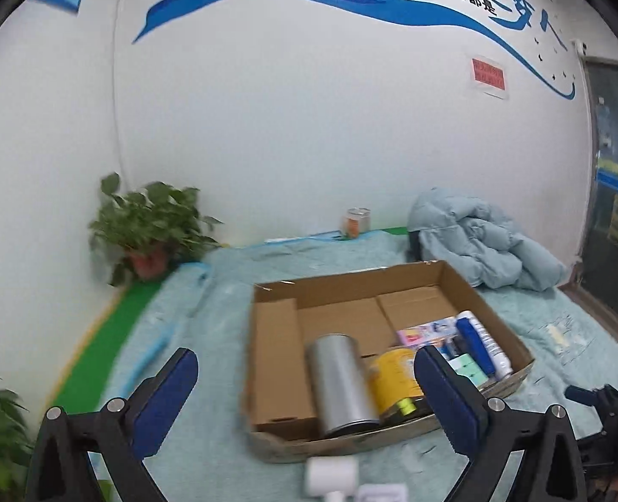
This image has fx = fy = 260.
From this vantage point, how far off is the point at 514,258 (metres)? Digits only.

0.560

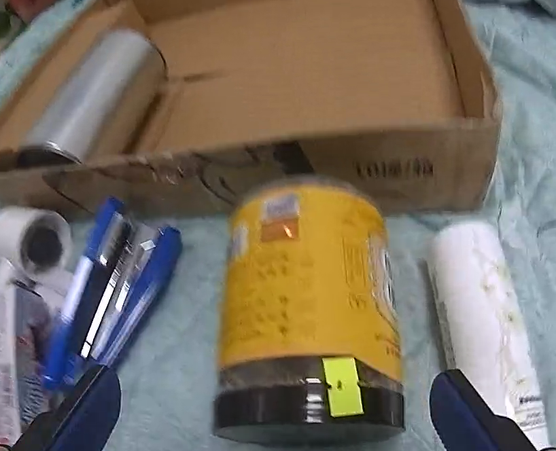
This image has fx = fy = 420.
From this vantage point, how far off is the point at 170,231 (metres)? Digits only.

0.272

